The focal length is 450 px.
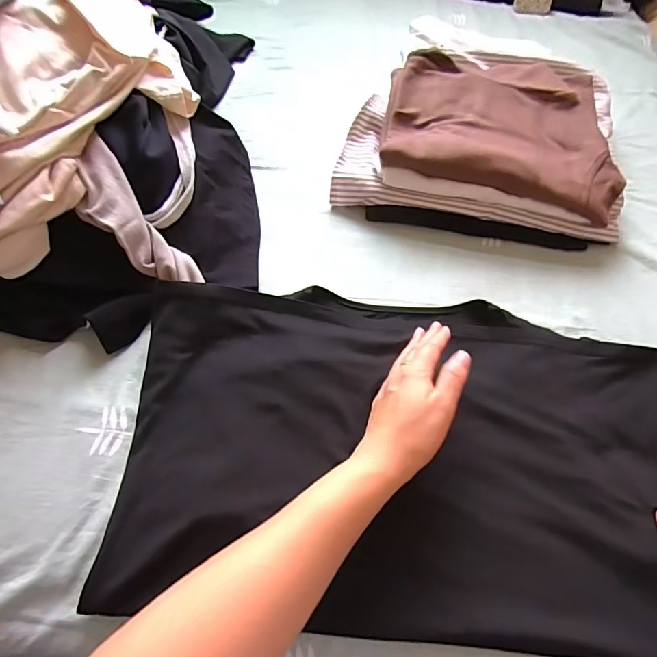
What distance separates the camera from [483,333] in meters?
0.47

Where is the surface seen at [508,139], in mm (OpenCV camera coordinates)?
(223, -235, 557)

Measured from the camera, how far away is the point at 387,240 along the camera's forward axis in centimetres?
54.2

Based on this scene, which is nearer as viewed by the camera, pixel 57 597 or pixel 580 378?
pixel 57 597

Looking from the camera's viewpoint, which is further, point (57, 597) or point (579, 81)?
point (579, 81)

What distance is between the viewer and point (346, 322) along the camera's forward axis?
0.47 meters

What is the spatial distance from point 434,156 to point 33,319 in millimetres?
463

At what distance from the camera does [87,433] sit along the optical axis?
398 millimetres

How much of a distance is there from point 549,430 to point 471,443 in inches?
3.05

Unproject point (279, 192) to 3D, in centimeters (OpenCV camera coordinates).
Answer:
(-6.4, -17.8, 58.6)

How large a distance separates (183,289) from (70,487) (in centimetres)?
19.7

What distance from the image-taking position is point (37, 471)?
1.245ft

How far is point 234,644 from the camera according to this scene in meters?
0.24

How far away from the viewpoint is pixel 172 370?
0.42 meters

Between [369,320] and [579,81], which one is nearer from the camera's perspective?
[369,320]

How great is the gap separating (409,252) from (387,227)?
51mm

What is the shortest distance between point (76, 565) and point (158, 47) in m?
0.54

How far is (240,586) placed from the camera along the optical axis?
0.838ft

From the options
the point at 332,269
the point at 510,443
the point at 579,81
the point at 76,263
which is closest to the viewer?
the point at 510,443

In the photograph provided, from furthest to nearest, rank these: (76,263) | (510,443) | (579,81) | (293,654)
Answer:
(579,81), (76,263), (510,443), (293,654)

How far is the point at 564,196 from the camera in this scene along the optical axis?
20.33 inches

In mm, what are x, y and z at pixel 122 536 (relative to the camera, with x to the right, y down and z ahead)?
(-160, 161, 347)

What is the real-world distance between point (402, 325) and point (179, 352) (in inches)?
8.87
